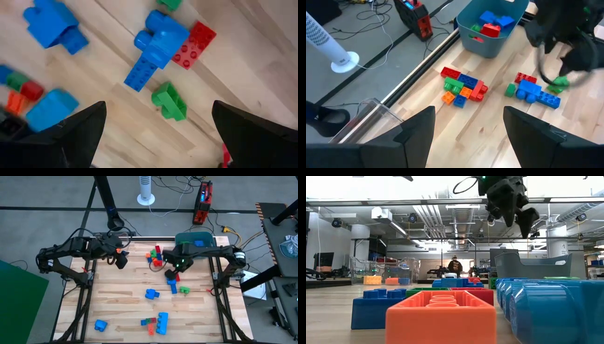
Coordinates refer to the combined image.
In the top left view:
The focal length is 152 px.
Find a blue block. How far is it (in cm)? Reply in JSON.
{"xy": [156, 44], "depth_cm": 20.7}
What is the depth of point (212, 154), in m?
0.329
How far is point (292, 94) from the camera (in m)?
0.238
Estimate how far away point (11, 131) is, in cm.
35.2
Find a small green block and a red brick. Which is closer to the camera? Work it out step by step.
Small green block: pixel (170, 100), depth ≈ 24.3 cm
Red brick: pixel (195, 44), depth ≈ 20.8 cm
Comparison: 20.8 < 24.3
Closer: red brick
